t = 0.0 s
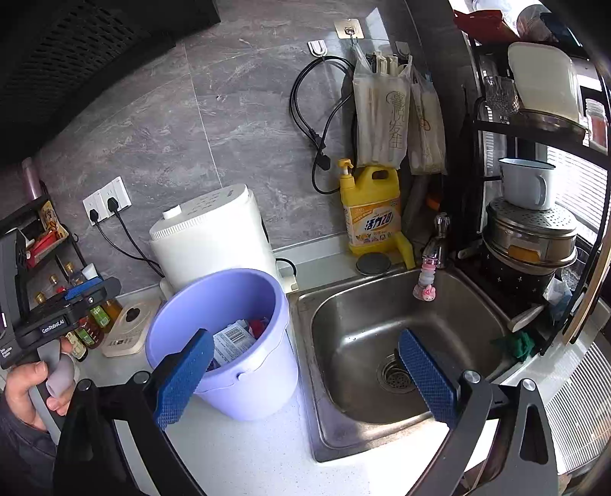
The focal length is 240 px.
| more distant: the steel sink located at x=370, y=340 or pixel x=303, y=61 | the steel sink located at x=370, y=340 |
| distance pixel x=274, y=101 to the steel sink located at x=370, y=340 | 614 mm |
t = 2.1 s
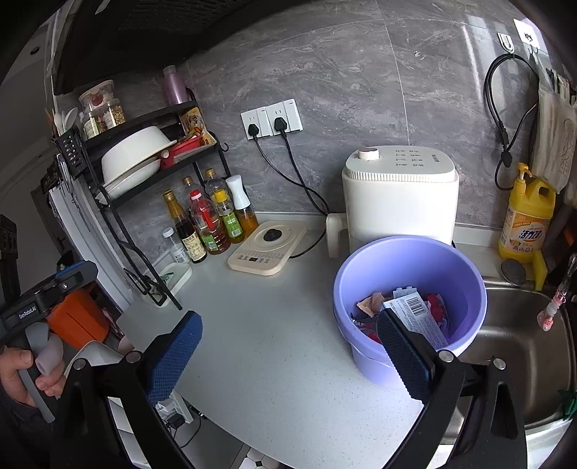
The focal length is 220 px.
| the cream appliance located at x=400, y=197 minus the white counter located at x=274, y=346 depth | -113 mm |
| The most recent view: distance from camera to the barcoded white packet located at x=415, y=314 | 255 mm |
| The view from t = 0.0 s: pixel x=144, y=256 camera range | 561 mm |
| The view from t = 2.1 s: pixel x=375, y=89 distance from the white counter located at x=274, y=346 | 578 mm |
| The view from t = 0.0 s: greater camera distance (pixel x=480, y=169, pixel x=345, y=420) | pixel x=480, y=169 |
